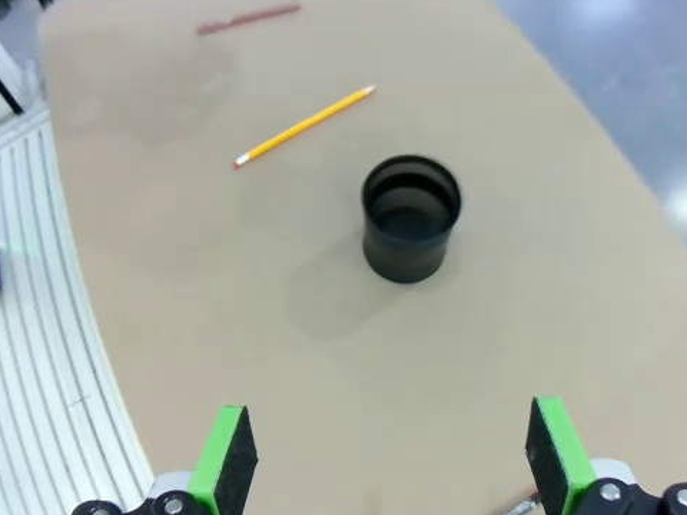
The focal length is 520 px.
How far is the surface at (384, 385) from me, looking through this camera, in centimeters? 46.2 centimeters.
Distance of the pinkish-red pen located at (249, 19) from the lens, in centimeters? 63.9 centimeters.
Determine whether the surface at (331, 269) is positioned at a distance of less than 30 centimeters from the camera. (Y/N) N.
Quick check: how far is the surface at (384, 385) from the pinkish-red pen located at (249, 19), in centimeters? 49.6 centimeters.
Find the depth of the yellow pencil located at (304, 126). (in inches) 22.3 inches.
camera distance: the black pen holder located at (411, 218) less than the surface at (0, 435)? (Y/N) Y.
